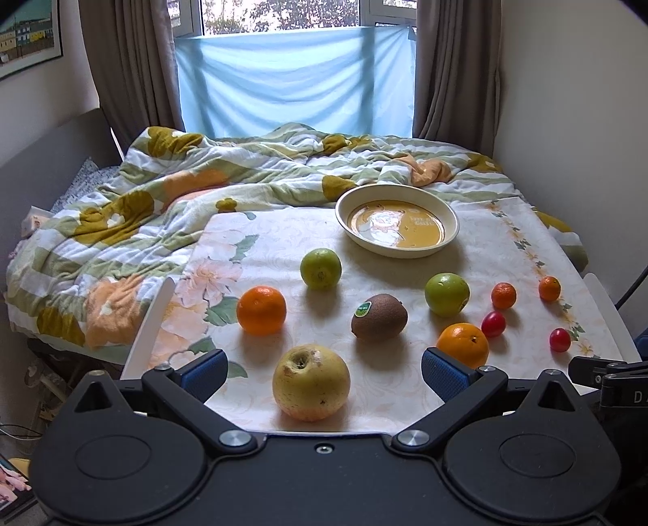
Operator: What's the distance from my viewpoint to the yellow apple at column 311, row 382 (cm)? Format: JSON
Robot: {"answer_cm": 23.4}
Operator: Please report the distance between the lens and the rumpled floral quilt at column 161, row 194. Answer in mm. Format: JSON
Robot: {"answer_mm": 893}
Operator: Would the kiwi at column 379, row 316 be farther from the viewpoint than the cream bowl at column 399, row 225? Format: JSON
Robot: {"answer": false}
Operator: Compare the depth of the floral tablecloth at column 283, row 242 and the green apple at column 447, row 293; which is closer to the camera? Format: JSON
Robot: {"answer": "green apple"}
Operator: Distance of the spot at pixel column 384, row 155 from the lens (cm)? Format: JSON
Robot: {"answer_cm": 108.9}
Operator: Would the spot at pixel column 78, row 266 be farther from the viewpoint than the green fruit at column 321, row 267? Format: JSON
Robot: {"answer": true}
